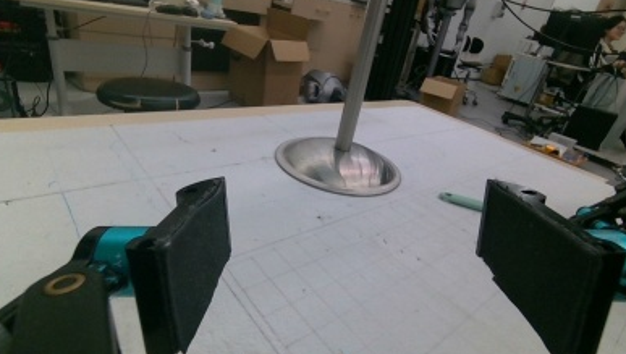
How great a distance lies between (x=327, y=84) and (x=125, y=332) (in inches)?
103.59

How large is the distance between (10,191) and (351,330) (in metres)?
0.275

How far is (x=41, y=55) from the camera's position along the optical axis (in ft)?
7.450

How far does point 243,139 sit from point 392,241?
0.756ft

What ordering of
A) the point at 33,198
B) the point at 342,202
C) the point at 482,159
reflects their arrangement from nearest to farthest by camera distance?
the point at 33,198 → the point at 342,202 → the point at 482,159

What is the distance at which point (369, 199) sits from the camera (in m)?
0.355

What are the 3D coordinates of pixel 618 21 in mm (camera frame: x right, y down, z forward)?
(2651, -1345, 2985)

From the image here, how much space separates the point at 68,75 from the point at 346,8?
220.8cm

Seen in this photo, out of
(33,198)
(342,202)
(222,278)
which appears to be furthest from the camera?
(342,202)

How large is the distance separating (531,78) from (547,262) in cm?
442.3

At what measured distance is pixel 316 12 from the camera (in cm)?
281.8

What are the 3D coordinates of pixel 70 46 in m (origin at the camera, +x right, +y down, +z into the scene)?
(-1.226, -0.663, 1.800)

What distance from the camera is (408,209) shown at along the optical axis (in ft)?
1.150

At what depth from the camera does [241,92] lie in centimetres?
259.2

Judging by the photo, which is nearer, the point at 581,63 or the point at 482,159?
the point at 482,159

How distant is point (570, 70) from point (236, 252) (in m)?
4.041

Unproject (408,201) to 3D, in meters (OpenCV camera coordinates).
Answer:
(0.101, 0.026, 0.367)

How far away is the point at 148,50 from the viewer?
2.114 m

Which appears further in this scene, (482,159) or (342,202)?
(482,159)

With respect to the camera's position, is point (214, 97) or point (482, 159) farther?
point (214, 97)

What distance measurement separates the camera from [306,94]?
2.705 metres

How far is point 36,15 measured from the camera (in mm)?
2203

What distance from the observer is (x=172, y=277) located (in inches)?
2.59
